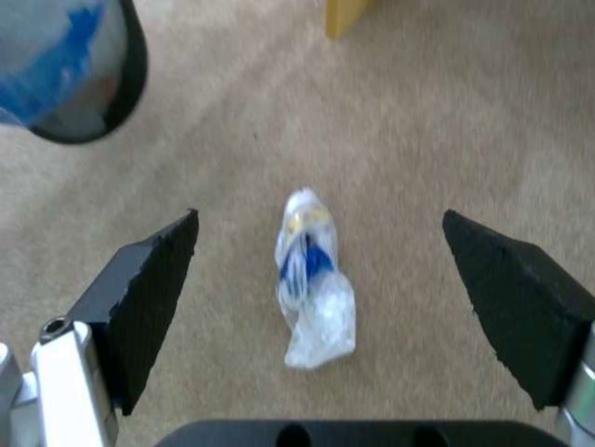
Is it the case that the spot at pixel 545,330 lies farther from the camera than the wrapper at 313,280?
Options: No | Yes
No
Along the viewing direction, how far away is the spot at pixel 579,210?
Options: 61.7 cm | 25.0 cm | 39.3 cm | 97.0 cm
39.3 cm
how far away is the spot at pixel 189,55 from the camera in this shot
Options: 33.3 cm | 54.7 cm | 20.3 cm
54.7 cm
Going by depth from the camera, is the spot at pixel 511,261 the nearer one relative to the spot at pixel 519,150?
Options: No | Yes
Yes
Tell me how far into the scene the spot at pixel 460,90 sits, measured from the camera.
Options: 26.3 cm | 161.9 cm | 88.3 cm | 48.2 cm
48.2 cm
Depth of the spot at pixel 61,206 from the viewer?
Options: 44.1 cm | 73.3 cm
44.1 cm
